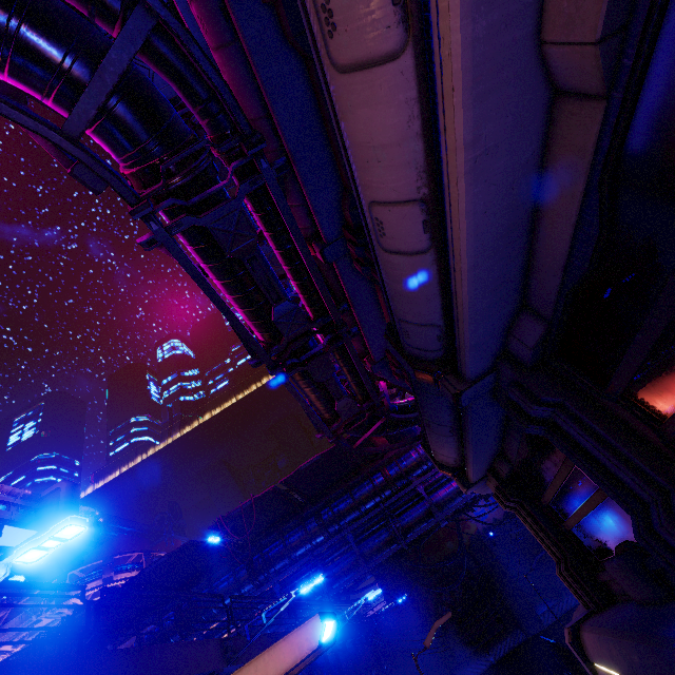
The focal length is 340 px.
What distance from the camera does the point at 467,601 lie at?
25.7 meters

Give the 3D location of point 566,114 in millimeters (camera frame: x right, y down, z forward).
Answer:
(1620, -1575, 2383)

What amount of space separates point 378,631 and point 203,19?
3145cm

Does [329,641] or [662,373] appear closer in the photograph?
[329,641]

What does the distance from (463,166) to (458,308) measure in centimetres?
160

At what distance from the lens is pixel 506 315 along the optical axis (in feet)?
13.3

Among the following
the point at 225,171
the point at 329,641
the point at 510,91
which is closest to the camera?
the point at 329,641

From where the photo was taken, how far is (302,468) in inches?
734

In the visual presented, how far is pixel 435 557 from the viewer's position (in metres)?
29.2

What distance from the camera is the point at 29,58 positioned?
4.42 m

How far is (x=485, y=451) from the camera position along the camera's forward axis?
725 centimetres

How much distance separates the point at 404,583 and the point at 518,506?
2691cm

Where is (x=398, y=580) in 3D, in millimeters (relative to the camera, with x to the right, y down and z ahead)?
(5200, 20844, 28938)

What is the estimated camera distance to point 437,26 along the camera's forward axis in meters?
1.93

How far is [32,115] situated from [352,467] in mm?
20955

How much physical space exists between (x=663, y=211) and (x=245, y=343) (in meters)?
8.09

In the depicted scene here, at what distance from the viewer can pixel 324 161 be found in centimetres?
669

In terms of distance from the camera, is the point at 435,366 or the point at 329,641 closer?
the point at 329,641

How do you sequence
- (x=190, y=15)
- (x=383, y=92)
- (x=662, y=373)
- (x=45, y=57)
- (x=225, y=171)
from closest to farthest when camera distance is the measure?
(x=383, y=92) < (x=662, y=373) < (x=45, y=57) < (x=190, y=15) < (x=225, y=171)

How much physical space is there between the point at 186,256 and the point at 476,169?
546 centimetres

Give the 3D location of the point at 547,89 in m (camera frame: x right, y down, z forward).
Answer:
(1.47, -1.73, 2.35)

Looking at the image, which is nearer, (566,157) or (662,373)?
(566,157)

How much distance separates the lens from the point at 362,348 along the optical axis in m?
11.8
